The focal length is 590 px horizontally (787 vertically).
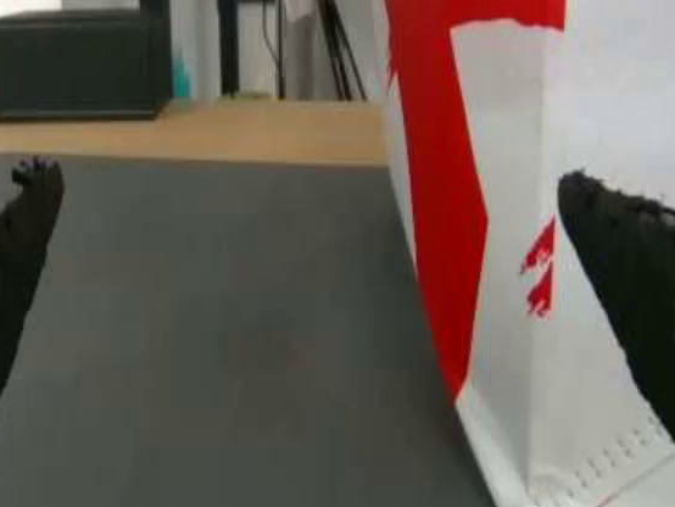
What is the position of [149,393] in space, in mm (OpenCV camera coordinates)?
(-98, 54, 304)

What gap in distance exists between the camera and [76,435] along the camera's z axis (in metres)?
0.275

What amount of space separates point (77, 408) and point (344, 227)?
240 mm

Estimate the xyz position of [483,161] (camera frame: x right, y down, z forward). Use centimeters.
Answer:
(4.3, -2.1, 18.8)

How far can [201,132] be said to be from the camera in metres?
0.680

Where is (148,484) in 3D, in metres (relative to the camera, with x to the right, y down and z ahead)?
(-0.082, 0.075, 0.255)

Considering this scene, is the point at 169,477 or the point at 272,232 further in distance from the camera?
the point at 272,232

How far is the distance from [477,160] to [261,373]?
172mm

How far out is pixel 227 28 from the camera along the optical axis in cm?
143.2

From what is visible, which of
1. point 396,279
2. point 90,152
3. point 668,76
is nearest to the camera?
point 668,76

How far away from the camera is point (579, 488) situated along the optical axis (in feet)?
0.673

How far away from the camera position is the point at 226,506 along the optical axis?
24.8 centimetres

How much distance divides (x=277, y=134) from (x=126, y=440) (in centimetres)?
43.8

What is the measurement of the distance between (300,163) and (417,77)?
0.389 m

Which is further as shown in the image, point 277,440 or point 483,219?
point 277,440

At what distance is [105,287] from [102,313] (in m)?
0.029

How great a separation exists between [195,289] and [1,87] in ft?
1.472

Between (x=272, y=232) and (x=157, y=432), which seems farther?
(x=272, y=232)

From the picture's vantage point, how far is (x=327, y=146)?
2.097ft

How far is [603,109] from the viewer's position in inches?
6.78

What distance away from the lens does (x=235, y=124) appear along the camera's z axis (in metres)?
0.704

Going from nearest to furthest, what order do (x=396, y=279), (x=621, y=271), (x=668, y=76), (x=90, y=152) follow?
(x=621, y=271) < (x=668, y=76) < (x=396, y=279) < (x=90, y=152)

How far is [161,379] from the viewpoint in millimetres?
312
